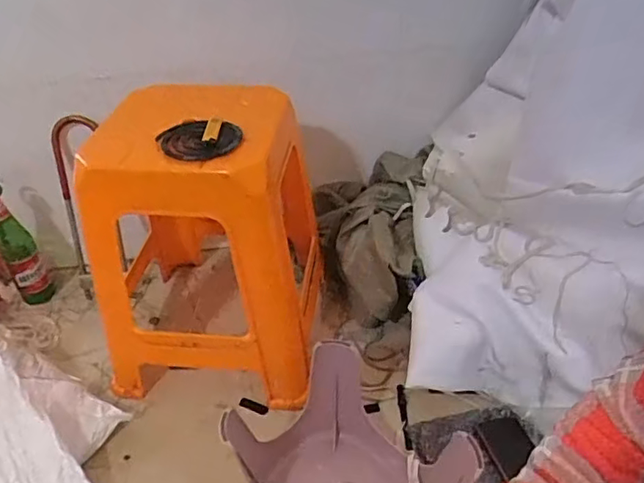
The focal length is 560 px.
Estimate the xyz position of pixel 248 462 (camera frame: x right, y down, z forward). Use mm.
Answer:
(-118, 355, 905)

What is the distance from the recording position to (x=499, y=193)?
1.191 metres

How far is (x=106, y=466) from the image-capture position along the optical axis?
954 millimetres

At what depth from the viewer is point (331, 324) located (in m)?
1.209

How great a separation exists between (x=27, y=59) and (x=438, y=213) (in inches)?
34.86

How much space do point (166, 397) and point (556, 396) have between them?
2.323 ft

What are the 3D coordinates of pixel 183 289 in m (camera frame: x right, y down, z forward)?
(-0.347, 0.120, 1.405)

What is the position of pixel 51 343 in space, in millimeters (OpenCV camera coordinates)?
(-578, 219, 1205)

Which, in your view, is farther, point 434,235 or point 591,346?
point 434,235

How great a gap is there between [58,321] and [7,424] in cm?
35.1

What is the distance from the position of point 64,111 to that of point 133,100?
1.086ft

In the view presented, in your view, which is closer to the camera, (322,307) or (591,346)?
(591,346)

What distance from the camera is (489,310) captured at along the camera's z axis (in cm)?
102.7

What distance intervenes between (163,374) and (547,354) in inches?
27.85

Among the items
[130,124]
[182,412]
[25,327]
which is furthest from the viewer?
[25,327]

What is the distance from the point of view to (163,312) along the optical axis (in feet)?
4.186

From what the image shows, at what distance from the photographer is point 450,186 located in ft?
4.031

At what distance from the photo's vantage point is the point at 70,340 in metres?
1.223

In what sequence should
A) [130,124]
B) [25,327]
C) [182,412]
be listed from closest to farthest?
[130,124], [182,412], [25,327]

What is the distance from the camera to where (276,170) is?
109.1cm

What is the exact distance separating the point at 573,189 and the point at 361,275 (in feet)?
1.413

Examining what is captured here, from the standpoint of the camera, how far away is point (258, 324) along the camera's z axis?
949mm
